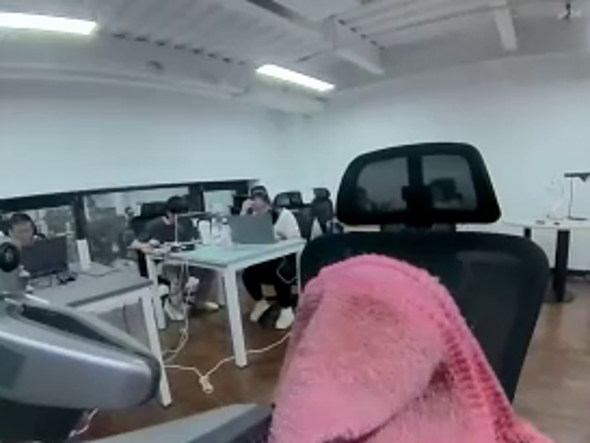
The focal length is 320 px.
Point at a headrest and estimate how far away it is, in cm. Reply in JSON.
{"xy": [411, 184], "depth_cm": 65.3}
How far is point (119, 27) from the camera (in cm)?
260.7
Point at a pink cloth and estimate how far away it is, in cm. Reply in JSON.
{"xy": [387, 372], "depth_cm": 9.5}
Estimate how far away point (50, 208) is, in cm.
289.3
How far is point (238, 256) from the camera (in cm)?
209.6
